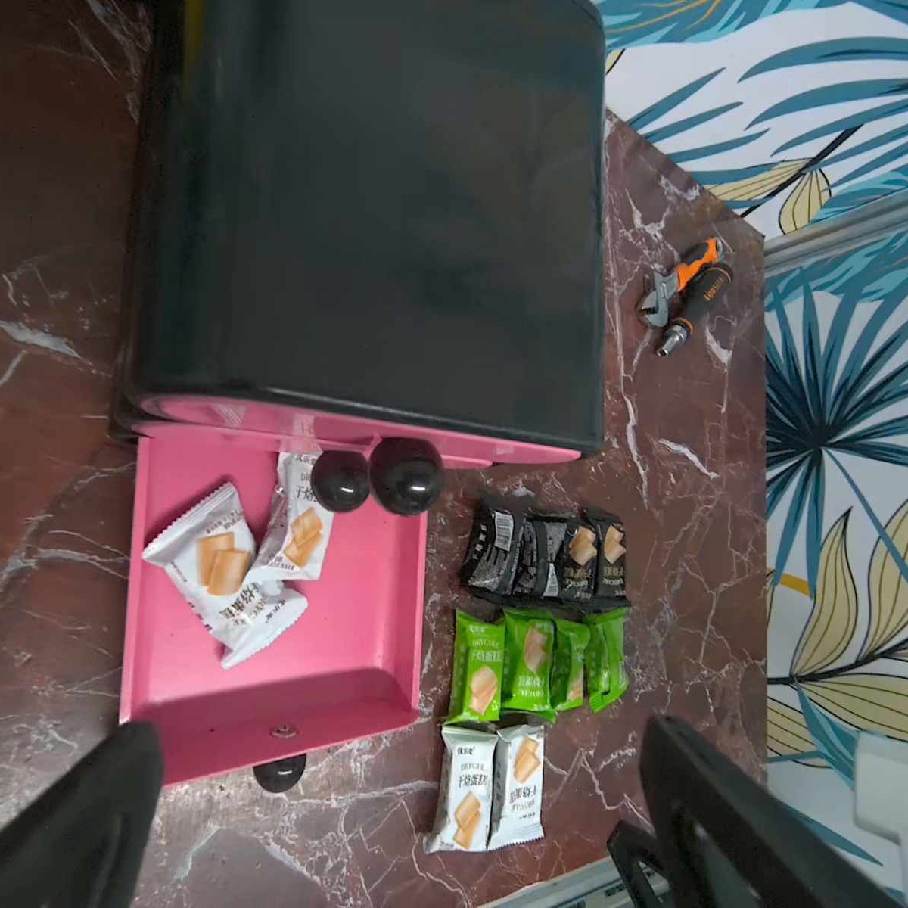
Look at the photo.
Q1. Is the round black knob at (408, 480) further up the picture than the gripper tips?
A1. Yes

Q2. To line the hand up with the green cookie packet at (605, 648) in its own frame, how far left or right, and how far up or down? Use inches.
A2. Right 7.4 inches; down 10.5 inches

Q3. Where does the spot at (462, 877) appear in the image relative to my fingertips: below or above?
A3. Below

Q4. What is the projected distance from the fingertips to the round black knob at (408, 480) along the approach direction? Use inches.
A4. 4.1 inches

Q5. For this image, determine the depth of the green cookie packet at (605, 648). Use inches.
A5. 18.1 inches

